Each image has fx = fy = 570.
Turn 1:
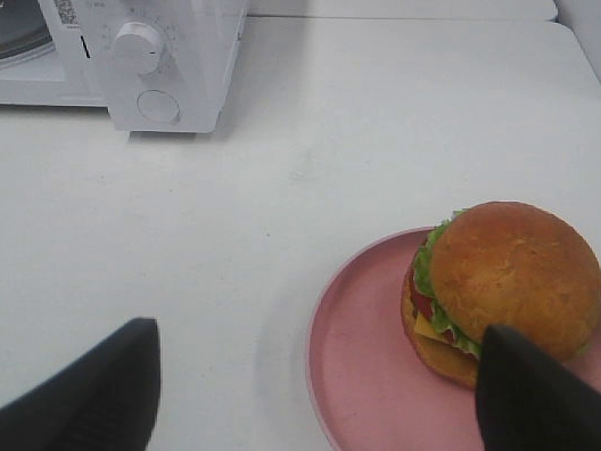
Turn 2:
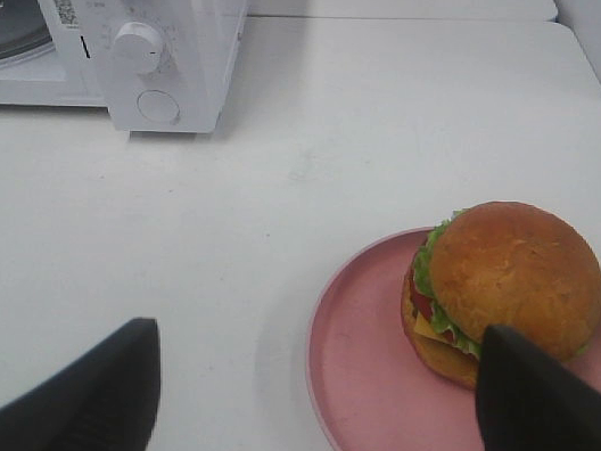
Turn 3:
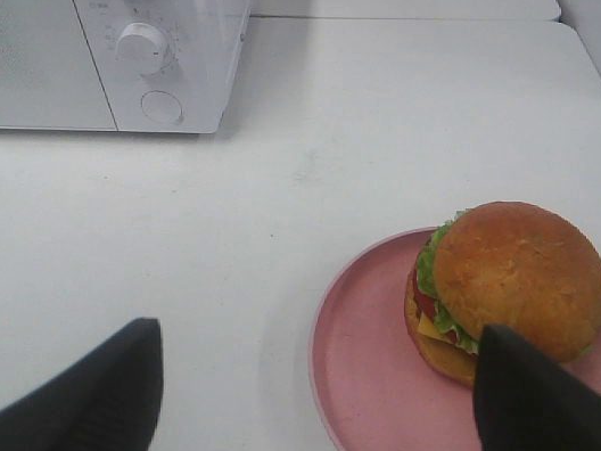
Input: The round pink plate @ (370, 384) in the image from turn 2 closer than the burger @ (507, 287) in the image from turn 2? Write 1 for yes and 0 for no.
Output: 0
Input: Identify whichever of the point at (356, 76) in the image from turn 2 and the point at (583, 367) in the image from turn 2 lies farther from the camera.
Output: the point at (356, 76) in the image from turn 2
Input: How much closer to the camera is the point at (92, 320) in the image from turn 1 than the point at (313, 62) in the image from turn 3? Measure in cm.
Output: 21.3 cm
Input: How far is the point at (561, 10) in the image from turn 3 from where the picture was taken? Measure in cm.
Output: 71.1 cm
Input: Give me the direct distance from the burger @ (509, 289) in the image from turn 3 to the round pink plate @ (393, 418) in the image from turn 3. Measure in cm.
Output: 11.3 cm
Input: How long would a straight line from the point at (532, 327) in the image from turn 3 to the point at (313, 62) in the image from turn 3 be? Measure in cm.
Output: 42.1 cm
